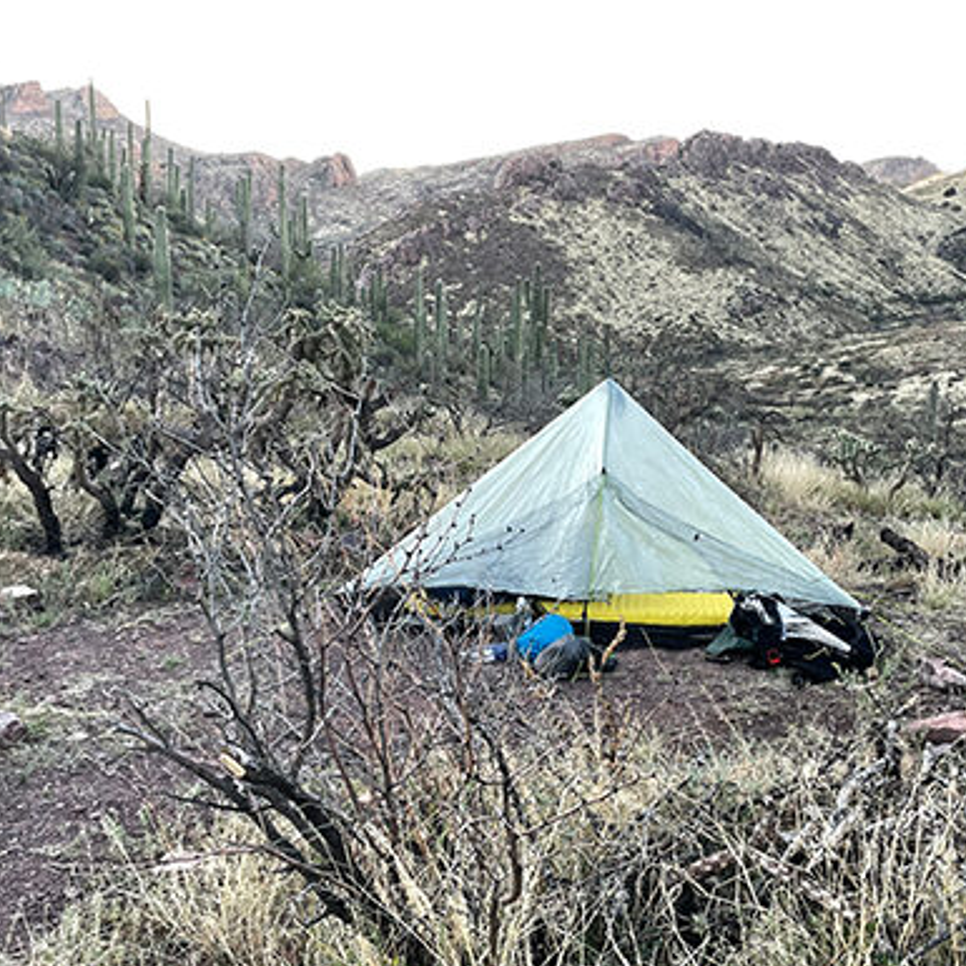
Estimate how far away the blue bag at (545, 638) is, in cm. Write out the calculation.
Edges: (515, 653), (566, 618)
Actual size ~ 31.8 cm
Apparent size = sqrt((566 - 515)**2 + (653 - 618)**2) = 62 px
Focal length ~ 960 px
Distance from the camera = focal length * actual size / apparent size = 960 * 31.8 / 62 = 492.4 cm
